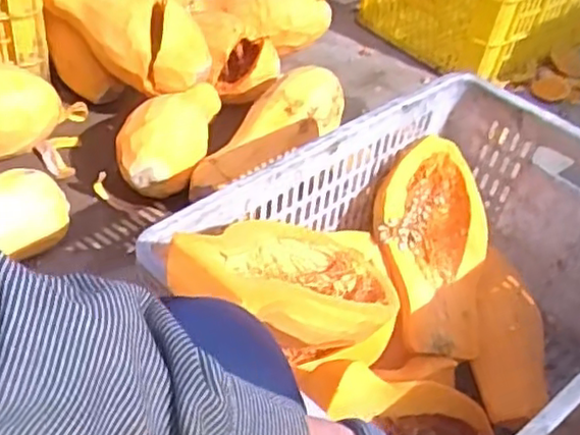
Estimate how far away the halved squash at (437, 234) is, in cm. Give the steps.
Endpoints: (410, 146), (471, 359)
Physical size ≈ 26.3 cm
Size in pixels = √((471 − 410)² + (359 − 146)²) = 222 px
Focal length ≈ 690 px
Depth = focal length × physical size ÷ size in pixels = 690 × 26.3 ÷ 222 = 81.7 cm
